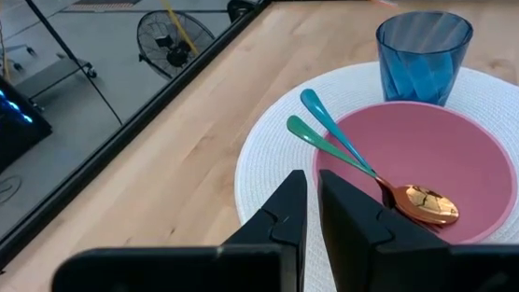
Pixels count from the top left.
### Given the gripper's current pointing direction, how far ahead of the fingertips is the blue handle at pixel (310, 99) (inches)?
7.0 inches

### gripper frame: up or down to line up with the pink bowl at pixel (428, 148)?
Down

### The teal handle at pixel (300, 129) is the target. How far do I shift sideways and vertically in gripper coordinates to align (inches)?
0.2 inches right / 1.4 inches down

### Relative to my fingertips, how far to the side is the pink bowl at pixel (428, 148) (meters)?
0.130 meters right

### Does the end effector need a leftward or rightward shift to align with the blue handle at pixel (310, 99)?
Right

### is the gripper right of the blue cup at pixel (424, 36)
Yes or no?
No

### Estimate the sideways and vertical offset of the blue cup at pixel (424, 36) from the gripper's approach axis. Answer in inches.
5.8 inches right / 1.4 inches up

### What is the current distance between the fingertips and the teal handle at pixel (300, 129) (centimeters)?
15.8 centimeters

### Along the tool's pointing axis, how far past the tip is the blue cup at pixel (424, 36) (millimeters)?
248 millimeters

